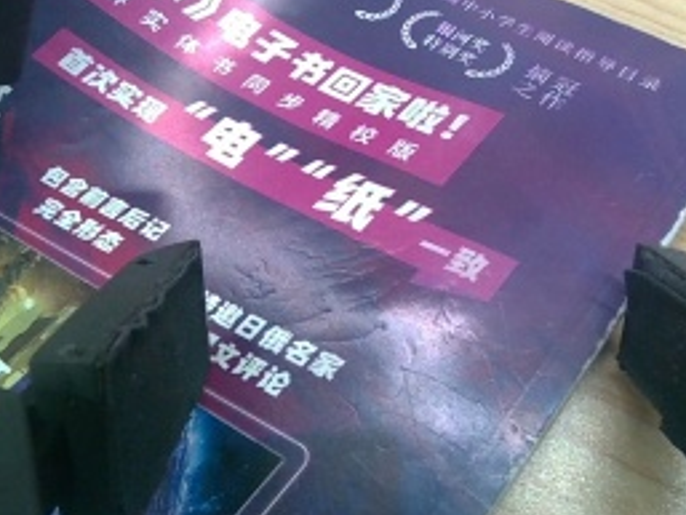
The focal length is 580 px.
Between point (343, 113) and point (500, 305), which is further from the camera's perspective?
point (343, 113)

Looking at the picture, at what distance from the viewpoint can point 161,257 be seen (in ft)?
0.274

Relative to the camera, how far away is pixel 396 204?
114mm

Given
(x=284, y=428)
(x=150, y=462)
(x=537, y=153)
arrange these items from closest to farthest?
1. (x=150, y=462)
2. (x=284, y=428)
3. (x=537, y=153)

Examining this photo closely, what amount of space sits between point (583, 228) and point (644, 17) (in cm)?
7.7

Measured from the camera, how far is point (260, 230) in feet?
0.375

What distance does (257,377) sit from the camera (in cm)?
9.9

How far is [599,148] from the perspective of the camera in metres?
0.115

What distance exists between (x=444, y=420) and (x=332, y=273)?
0.108 ft

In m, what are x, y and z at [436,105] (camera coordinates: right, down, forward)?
(0.020, -0.033, 0.125)

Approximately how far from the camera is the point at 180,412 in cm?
7.8

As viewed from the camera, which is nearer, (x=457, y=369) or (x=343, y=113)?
(x=457, y=369)

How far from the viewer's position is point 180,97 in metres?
0.135

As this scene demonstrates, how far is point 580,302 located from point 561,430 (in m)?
0.022

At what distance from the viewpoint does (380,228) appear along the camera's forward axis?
0.111 metres

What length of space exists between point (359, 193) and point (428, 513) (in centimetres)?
6.0

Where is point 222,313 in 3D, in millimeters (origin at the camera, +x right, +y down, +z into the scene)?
(-22, 10, 107)

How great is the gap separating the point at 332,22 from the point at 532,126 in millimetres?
57

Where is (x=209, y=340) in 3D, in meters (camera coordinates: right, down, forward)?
(-0.022, 0.014, 0.098)

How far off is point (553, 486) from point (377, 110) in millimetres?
81

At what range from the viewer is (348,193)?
4.58 inches

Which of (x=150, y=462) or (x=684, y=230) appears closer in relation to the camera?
(x=150, y=462)

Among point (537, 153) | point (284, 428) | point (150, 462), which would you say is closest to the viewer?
point (150, 462)
